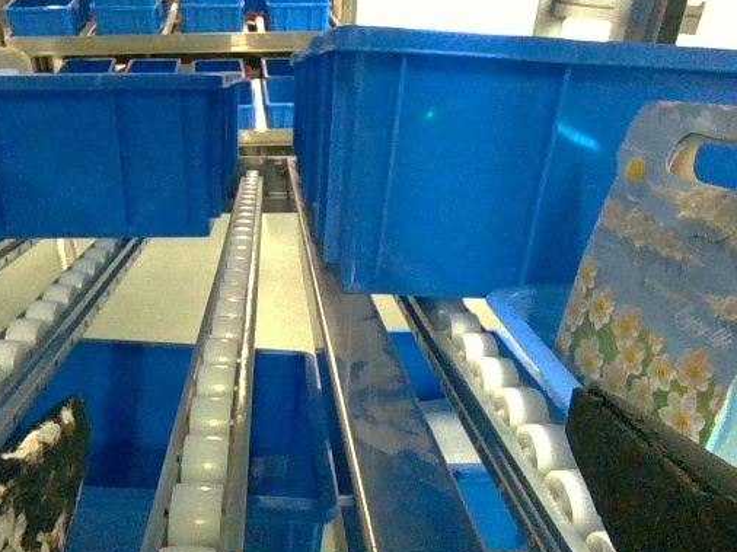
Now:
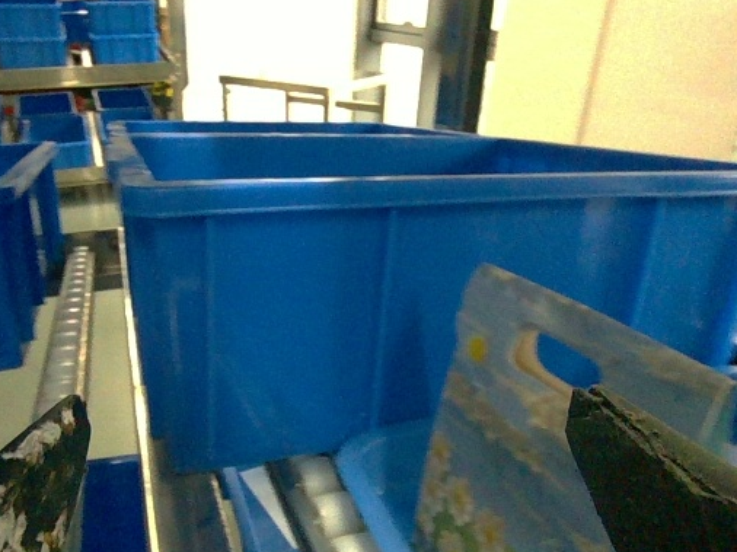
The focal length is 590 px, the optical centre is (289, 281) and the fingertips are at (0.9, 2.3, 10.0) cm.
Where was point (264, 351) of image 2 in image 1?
[435, 188]
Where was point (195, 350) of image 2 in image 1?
[376, 178]
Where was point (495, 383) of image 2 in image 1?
[649, 192]
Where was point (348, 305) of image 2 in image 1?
[514, 157]
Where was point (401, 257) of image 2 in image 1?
[569, 118]
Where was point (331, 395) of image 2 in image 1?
[490, 236]
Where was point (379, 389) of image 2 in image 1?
[533, 244]
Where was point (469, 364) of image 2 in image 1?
[626, 185]
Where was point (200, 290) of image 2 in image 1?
[390, 117]
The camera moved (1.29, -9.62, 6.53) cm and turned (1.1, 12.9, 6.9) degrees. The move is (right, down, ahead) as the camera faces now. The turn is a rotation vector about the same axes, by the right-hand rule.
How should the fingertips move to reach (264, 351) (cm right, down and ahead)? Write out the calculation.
Same point in image 1: (435, 188)
Lens distortion: small
Corrected for the turn = (435, 188) rotated by (-1.1, -12.9, -6.9) degrees = (288, 193)
Disparity in y = 193 - 351 = -158 px
Pixels from centre = 193 - 281 = -88 px
Depth = (focal length * move down - pixels from centre * move ahead) / disparity = (590 * (-9.62) - (-88) * 6.53) / (-158) = (-5675.8 - (-574.64)) / (-158) = -5101.16 / (-158) = 32.3 cm
Right of the camera = (x - centre x) * depth / focal length = (264 - 289) * 32.3 / 590 = -1.4 cm
Down from the camera = (y - centre y) * depth / focal length = (351 - 281) * 32.3 / 590 = 3.8 cm
Offset = (right, down, depth) - fingertips = (-1.4, 3.8, 32.3) - (0.9, 2.3, 10.0) = (-2.3, 1.5, 22.3) cm
Between the fingers? no
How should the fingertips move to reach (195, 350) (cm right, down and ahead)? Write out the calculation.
Same point in image 1: (376, 178)
Lens distortion: small
Corrected for the turn = (376, 178) rotated by (-1.1, -12.9, -6.9) degrees = (230, 189)
Disparity in y = 189 - 350 = -161 px
Pixels from centre = 189 - 281 = -92 px
Depth = (focal length * move down - pixels from centre * move ahead) / disparity = (590 * (-9.62) - (-92) * 6.53) / (-161) = (-5675.8 - (-600.76)) / (-161) = -5075.04 / (-161) = 31.5 cm
Right of the camera = (x - centre x) * depth / focal length = (195 - 289) * 31.5 / 590 = -5.0 cm
Down from the camera = (y - centre y) * depth / focal length = (350 - 281) * 31.5 / 590 = 3.7 cm
Offset = (right, down, depth) - fingertips = (-5.0, 3.7, 31.5) - (0.9, 2.3, 10.0) = (-5.9, 1.4, 21.5) cm
Between the fingers? no
